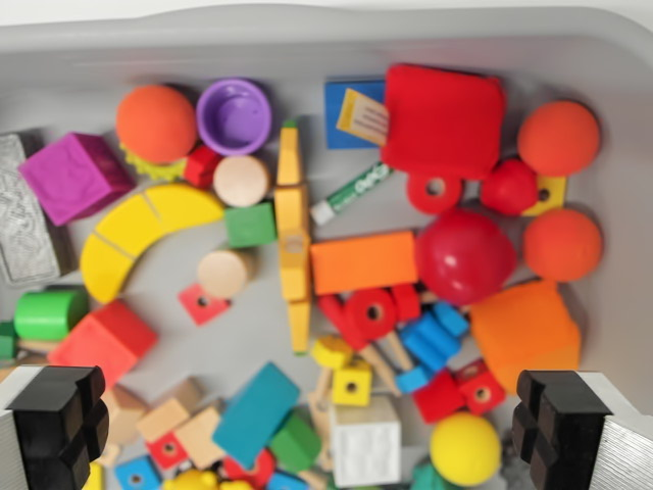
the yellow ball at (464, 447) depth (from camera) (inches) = 17.6
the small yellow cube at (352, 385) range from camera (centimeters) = 47.4
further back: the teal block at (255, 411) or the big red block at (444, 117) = teal block
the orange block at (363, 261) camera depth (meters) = 0.450
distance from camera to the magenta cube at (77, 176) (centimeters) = 41.1
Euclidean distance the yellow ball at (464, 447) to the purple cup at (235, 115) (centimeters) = 34.5
